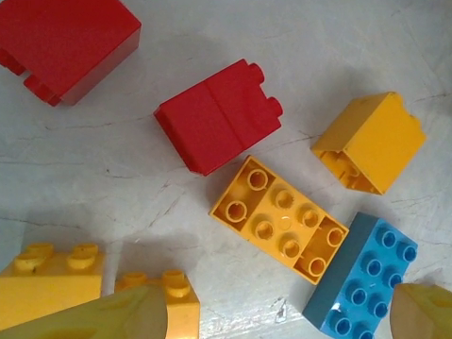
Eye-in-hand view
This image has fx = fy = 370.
Compared with panning left, does panning the camera right carry less or more chance of the blue eight-stud brick @ (362, 282) blocking the middle of the view?
more
If the orange brick @ (278, 218) were spun around to face directly away from the blue eight-stud brick @ (362, 282), which side of the picture would it be facing, left or right?
left
